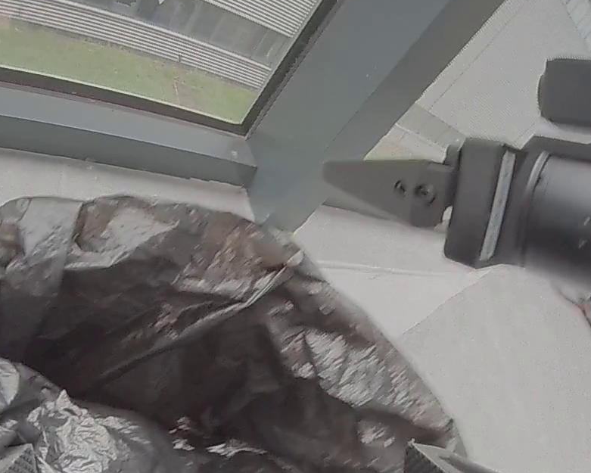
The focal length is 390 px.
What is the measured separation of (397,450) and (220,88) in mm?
504

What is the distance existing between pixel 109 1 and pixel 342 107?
0.294 m

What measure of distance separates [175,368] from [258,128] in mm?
465

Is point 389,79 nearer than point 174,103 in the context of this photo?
Yes

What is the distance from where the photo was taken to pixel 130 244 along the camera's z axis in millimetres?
108

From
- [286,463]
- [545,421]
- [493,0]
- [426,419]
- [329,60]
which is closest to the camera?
[426,419]

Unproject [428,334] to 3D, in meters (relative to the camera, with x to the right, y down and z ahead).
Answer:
(0.226, 0.160, 0.646)

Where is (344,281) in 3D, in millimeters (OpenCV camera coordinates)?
(74, 67, 588)

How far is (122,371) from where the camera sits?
131 millimetres

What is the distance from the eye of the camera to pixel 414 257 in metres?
0.773

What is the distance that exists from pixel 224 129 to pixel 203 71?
0.092 m

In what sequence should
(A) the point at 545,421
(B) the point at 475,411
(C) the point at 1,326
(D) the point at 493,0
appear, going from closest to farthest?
(C) the point at 1,326, (D) the point at 493,0, (B) the point at 475,411, (A) the point at 545,421

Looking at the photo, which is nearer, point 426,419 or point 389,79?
point 426,419

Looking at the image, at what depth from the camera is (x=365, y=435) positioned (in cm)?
14.7

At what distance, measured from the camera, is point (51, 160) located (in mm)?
390

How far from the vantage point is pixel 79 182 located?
39.9cm

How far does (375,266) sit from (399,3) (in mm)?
404

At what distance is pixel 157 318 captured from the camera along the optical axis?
0.127m

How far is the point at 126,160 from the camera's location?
44.9cm

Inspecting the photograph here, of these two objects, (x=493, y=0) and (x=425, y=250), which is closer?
(x=493, y=0)

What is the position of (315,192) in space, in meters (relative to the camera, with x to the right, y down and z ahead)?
(0.028, -0.057, 0.521)

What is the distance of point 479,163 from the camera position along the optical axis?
0.150 m
